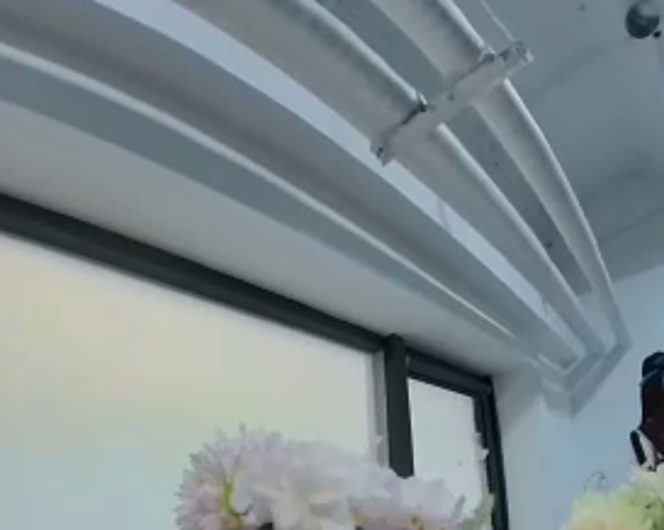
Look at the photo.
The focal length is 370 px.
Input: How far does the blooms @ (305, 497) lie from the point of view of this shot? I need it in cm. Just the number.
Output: 8.9
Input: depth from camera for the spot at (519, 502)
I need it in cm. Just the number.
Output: 153.9
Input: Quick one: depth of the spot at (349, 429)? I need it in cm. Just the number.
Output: 116.3
